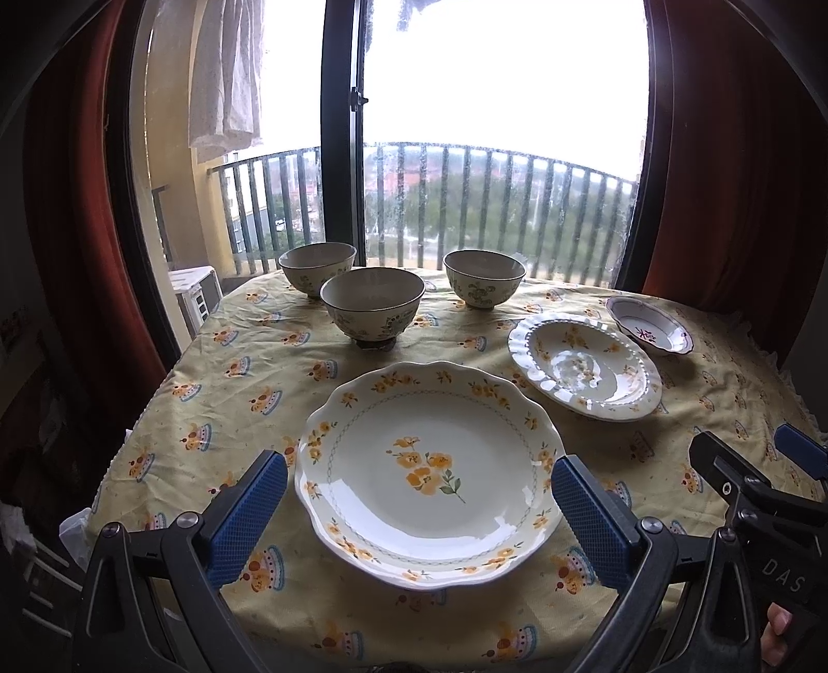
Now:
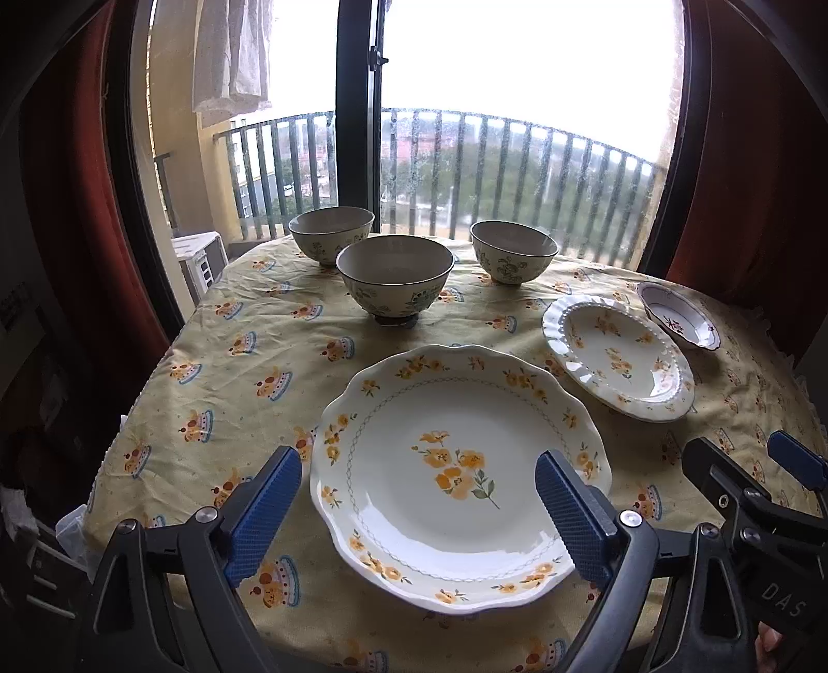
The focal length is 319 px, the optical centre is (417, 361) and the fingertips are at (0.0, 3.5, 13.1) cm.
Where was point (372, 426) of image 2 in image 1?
[351, 432]
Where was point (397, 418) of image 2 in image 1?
[373, 426]
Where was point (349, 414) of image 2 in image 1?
[330, 422]
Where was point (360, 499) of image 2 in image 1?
[339, 493]
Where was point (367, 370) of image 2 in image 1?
[346, 385]
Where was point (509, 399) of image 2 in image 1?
[475, 407]
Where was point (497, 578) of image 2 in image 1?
[462, 561]
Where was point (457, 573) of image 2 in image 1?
[425, 557]
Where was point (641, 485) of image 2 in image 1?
[608, 482]
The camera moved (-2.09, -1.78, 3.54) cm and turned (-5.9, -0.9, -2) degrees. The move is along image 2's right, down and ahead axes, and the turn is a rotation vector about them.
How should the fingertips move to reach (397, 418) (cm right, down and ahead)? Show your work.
In image 1: (373, 426)
Lens distortion: small
With the camera's turn undone = (373, 426) rotated by (5.9, 0.9, 2) degrees = (377, 391)
Shift in y = 391 - 418 = -27 px
Pixels from centre = 391 - 361 = 30 px
Depth = (focal length · move down - pixels from centre · move ahead) / shift = (319 · (-1.78) - 30 · 3.54) / (-27) = (-567.82 - 106.2) / (-27) = -674.02 / (-27) = 25.0 cm
Right of the camera = (x - centre x) · depth / focal length = (397 - 417) · 25.0 / 319 = -1.6 cm
Down from the camera = (y - centre y) · depth / focal length = (418 - 361) · 25.0 / 319 = 4.5 cm
Offset = (right, down, depth) - fingertips = (-1.6, 4.5, 25.0) - (0.0, 3.5, 13.1) = (-1.6, 1.0, 11.9) cm
Would closing now pinch that exact spot? no
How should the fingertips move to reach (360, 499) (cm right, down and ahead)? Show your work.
In image 1: (339, 493)
Lens distortion: small
With the camera's turn undone = (339, 493) rotated by (5.9, 0.9, 2) degrees = (343, 453)
Shift in y = 453 - 499 = -46 px
Pixels from centre = 453 - 361 = 92 px
Depth = (focal length · move down - pixels from centre · move ahead) / shift = (319 · (-1.78) - 92 · 3.54) / (-46) = (-567.82 - 325.68) / (-46) = -893.5 / (-46) = 19.4 cm
Right of the camera ≈ -3.7 cm
Down from the camera ≈ 9.0 cm
Offset = (right, down, depth) - fingertips = (-3.7, 9.0, 19.4) - (0.0, 3.5, 13.1) = (-3.7, 5.5, 6.3) cm
Would closing now pinch that exact spot? no
